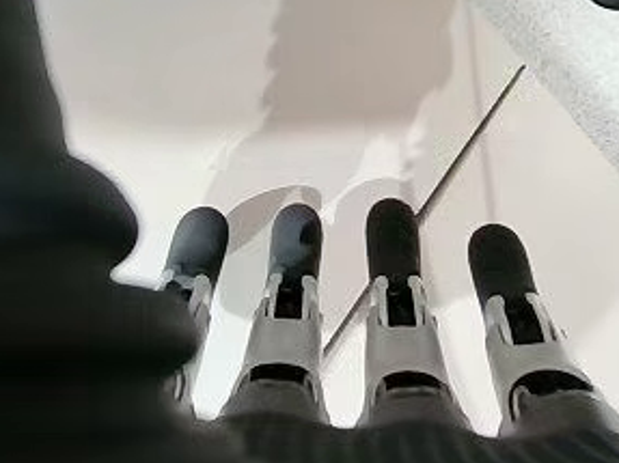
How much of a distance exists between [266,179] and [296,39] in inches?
3.29

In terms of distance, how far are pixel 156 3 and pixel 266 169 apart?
0.059 metres

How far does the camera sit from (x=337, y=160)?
0.220 metres

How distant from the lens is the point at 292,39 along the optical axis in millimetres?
242

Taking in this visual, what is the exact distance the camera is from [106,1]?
0.173m

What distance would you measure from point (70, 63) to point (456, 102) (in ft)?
0.755

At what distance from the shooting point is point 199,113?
178 mm

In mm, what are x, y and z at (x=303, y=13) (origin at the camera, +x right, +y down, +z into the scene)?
(-3, -87, 260)

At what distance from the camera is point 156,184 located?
154mm

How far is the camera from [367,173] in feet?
0.757

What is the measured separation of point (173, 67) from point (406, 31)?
19.6 centimetres

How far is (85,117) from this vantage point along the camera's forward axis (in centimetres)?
14.7

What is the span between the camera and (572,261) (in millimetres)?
329

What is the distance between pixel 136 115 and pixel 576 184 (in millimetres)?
323

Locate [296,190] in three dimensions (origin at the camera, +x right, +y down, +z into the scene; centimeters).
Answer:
(-0.4, -1.2, 19.4)

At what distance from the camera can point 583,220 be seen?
37.9 centimetres

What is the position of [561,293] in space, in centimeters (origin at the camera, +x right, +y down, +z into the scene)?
(10.6, 2.5, 29.5)
